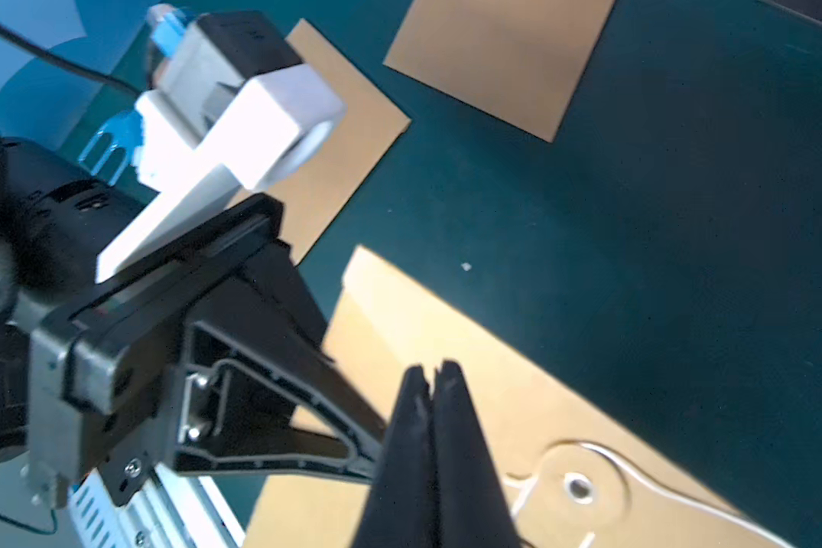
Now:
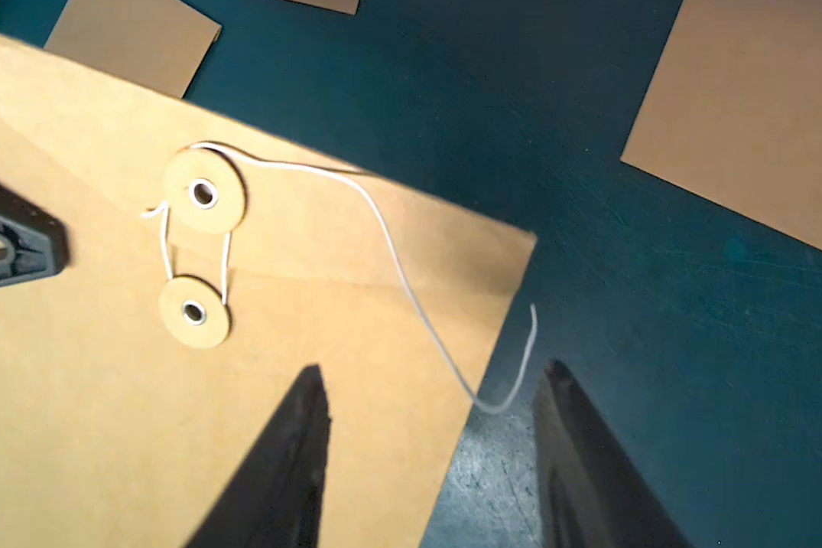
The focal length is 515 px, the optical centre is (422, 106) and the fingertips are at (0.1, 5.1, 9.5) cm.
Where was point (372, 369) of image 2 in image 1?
out of view
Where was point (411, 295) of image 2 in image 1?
out of view
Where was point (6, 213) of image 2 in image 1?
[357, 419]
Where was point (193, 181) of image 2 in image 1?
[571, 473]
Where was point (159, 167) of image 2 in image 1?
[532, 444]
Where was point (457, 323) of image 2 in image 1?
out of view
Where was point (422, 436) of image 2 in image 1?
out of view
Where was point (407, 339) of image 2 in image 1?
out of view
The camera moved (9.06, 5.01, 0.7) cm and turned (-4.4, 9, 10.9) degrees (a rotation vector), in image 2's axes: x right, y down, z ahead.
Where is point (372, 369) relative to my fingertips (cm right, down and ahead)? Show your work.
Same point in image 1: out of view, so can't triangulate
Depth ≈ 14.3 cm
Right of the camera ≈ -1.4 cm
Down from the camera ≈ 6.8 cm
Offset = (right, down, depth) - fingertips = (-1.4, 6.8, 14.3) - (0.1, 5.1, 9.5) = (-1.5, 1.7, 4.8) cm
Between the fingers? no
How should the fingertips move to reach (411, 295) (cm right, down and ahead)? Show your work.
Same point in image 1: out of view, so can't triangulate
Depth ≈ 13.2 cm
Right of the camera ≈ -0.3 cm
Down from the camera ≈ 4.5 cm
Offset = (right, down, depth) - fingertips = (-0.3, 4.5, 13.2) - (0.1, 5.1, 9.5) = (-0.4, -0.6, 3.7) cm
Between the fingers? no
